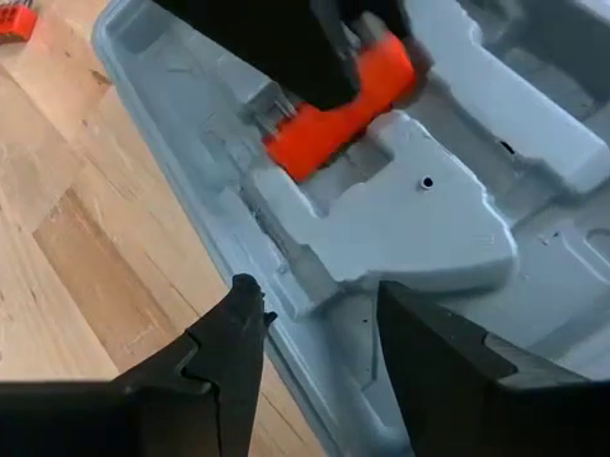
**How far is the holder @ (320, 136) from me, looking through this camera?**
12.1 centimeters.

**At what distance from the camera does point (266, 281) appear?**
11.6 centimeters.

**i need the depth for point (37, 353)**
16.9 centimeters.

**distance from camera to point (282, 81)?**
9.8 centimeters.

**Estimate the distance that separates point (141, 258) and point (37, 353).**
6.4 centimeters.

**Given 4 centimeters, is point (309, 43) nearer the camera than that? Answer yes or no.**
No.

